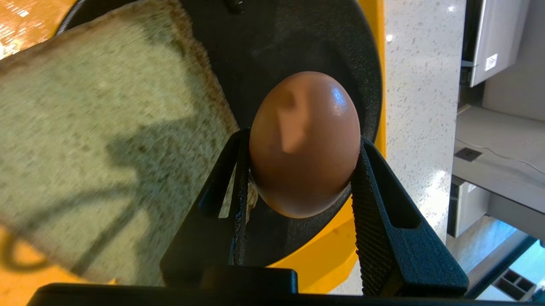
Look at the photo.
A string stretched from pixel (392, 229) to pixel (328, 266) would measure 21.2 cm.
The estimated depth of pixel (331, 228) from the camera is 28.3 cm.
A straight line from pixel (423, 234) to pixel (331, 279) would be 21.5 cm long.
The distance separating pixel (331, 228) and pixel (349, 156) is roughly 20.6 cm.
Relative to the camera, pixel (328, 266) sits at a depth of 26.4 cm.
